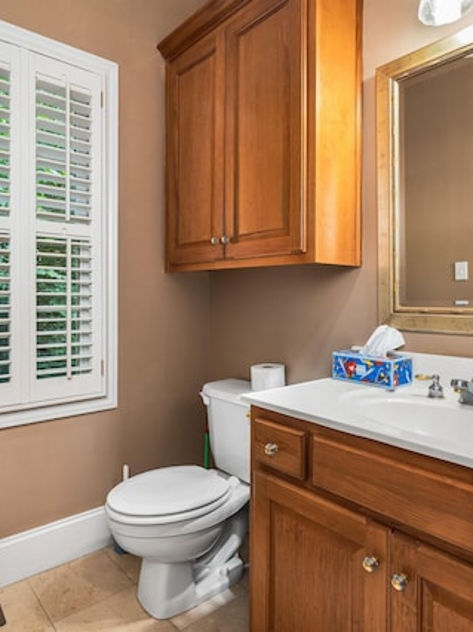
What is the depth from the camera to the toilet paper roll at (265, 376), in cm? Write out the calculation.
Opposite edges: (249, 376), (286, 377)
Actual span parallel to the image plane ≈ 15.1 cm
Span in pixels = √((286 − 249)² + (377 − 376)²) = 37 px
Focal length ≈ 430 px
Depth = focal length × actual span ÷ span in pixels = 430 × 15.1 ÷ 37 = 175.5 cm
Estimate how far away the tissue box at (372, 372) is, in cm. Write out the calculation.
Opposite edges: (331, 365), (413, 373)
Actual span parallel to the image plane ≈ 27.1 cm
Span in pixels = √((413 − 331)² + (373 − 365)²) = 82 px
Depth = focal length × actual span ÷ span in pixels = 430 × 27.1 ÷ 82 = 142.1 cm
